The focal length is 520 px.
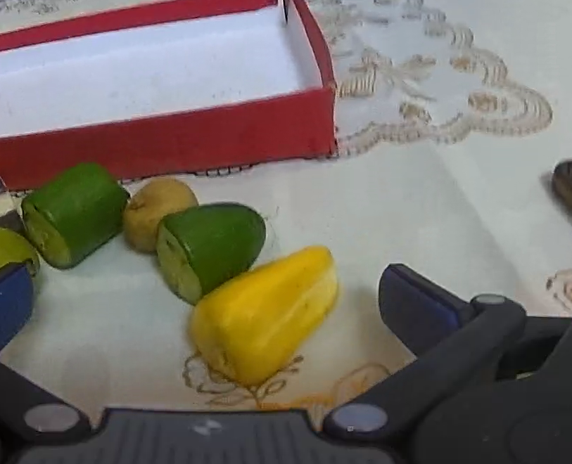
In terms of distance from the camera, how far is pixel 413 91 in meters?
0.293

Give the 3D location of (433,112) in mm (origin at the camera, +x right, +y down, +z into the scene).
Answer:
(82, -63, 275)

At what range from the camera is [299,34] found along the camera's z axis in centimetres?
33.8

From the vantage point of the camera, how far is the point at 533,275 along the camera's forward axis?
0.565 feet

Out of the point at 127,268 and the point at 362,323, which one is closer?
the point at 362,323

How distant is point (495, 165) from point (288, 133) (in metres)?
0.100

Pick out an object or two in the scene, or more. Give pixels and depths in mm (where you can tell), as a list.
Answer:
- yellow wedge-shaped fruit [264, 313]: 143 mm
- small brownish fruit [160, 211]

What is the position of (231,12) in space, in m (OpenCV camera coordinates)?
(-0.039, -0.167, 0.374)

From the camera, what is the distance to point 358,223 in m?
0.210

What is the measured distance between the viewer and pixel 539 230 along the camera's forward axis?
193 millimetres

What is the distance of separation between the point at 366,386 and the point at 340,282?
0.161 ft

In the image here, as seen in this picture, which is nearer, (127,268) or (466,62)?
(127,268)

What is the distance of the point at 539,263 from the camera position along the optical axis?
0.177 metres

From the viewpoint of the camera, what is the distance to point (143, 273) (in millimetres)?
196

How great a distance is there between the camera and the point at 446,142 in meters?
0.250

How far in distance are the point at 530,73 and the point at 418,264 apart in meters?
0.196

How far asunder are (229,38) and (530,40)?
0.233m

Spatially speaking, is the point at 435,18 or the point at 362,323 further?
the point at 435,18
